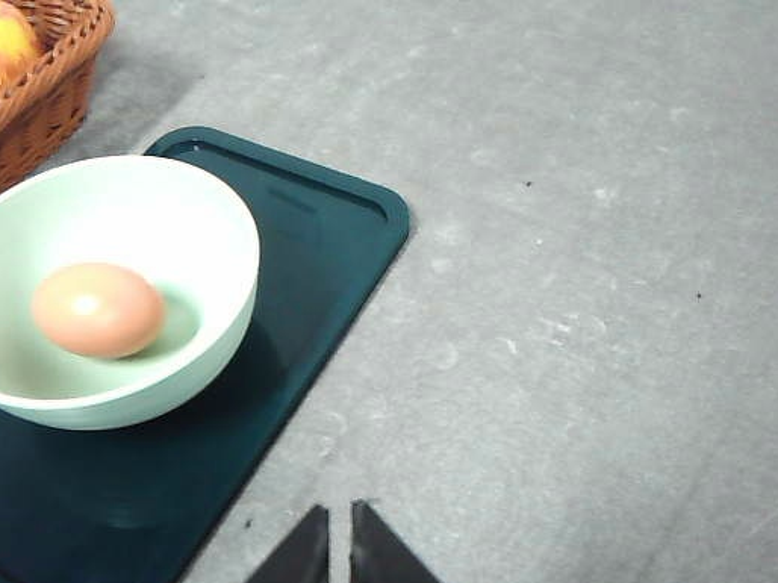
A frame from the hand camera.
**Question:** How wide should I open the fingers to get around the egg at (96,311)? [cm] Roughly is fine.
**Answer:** 5 centimeters.

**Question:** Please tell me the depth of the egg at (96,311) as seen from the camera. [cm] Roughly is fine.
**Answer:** 28 centimeters.

